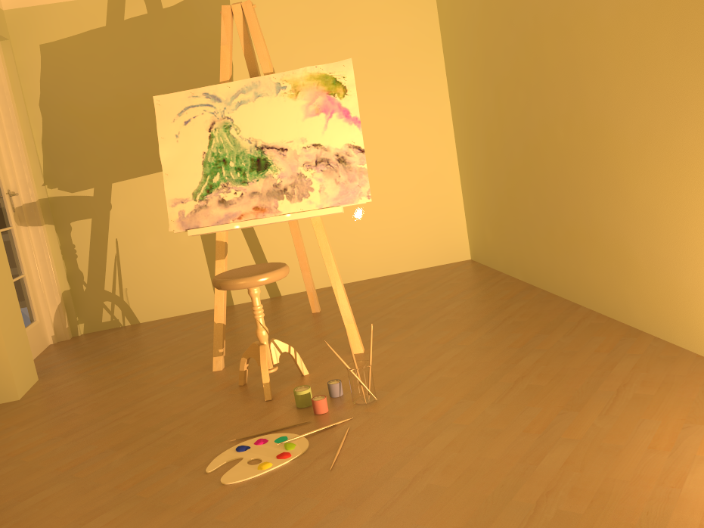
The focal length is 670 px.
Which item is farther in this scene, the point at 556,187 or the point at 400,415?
the point at 556,187

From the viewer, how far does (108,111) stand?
4699mm

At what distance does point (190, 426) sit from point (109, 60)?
2996 mm

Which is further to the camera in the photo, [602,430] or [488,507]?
[602,430]

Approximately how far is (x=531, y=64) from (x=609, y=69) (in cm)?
77

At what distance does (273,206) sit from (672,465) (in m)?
2.13

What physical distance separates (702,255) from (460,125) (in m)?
2.65

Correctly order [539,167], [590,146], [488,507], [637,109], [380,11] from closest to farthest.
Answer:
[488,507] < [637,109] < [590,146] < [539,167] < [380,11]

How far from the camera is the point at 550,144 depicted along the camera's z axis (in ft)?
11.7

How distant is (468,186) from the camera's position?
502 cm

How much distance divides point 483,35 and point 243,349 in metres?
2.42

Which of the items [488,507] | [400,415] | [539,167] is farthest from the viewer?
[539,167]

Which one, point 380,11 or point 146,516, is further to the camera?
point 380,11

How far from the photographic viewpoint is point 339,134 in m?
3.33

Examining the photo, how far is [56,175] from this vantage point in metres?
4.71

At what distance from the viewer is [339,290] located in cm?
338

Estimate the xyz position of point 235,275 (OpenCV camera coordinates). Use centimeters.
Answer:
(-53, 5, 304)

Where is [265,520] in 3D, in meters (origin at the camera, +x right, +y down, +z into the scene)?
(-0.25, 0.75, 1.95)

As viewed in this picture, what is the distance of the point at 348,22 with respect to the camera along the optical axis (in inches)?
192

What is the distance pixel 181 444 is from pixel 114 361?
5.18ft

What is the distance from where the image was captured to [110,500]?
2.23 metres

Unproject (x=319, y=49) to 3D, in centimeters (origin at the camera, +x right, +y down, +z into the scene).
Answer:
(-24, -155, 487)

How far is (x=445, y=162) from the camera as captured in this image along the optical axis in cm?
514
